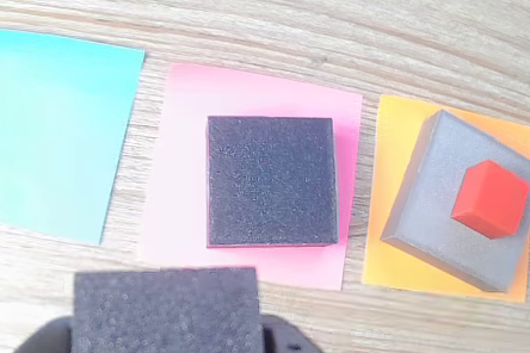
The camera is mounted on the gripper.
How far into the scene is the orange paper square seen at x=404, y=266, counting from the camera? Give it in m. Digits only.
0.294
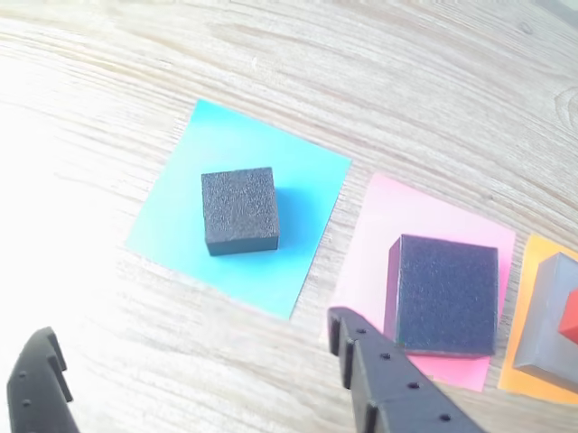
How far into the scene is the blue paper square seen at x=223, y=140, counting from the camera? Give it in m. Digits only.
0.293
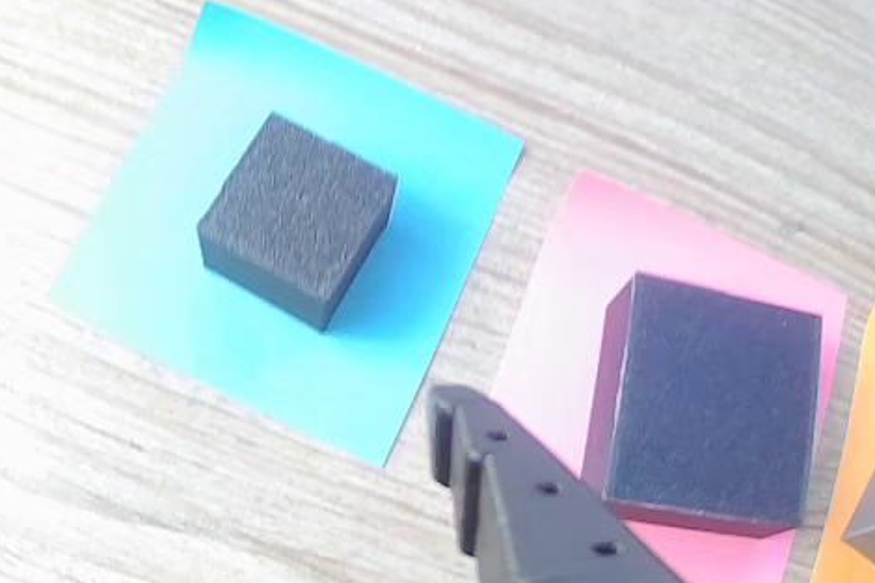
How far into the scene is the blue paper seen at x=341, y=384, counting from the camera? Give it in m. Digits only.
0.303
